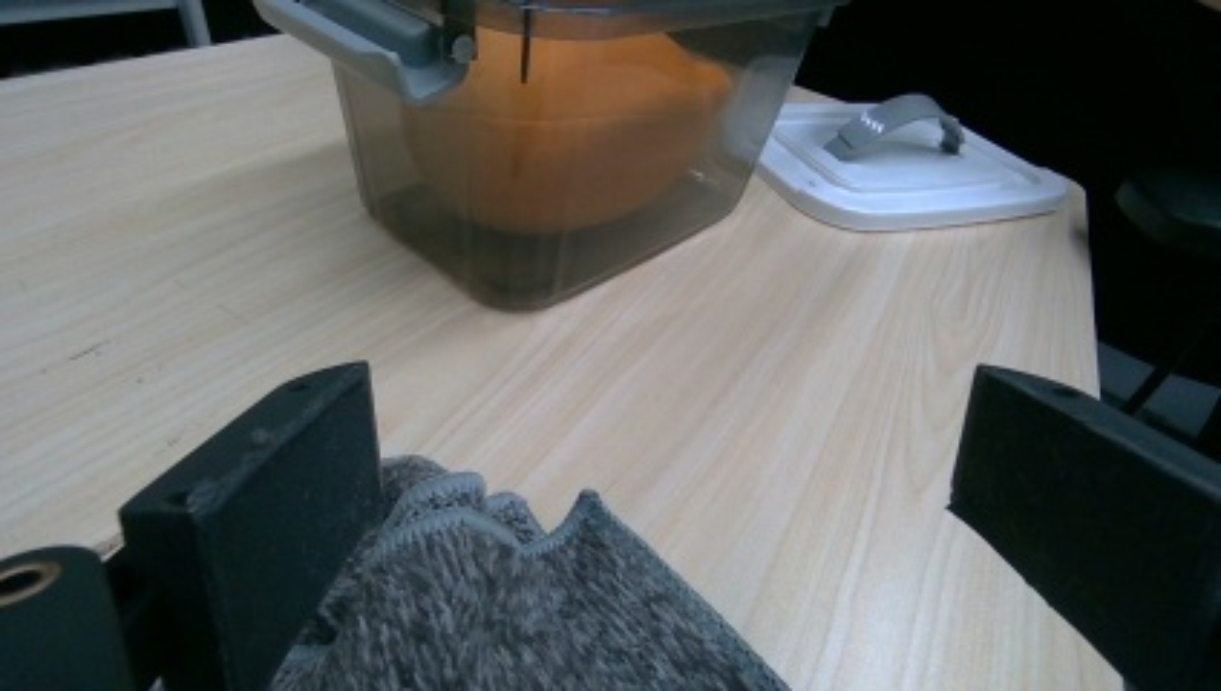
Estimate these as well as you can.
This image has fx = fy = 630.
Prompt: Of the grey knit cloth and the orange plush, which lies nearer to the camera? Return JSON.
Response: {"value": "grey knit cloth"}

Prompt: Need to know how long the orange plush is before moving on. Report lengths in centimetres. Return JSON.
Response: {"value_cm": 13.5}

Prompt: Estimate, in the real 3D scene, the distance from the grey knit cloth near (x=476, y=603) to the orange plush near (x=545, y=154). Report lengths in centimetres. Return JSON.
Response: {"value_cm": 15.6}

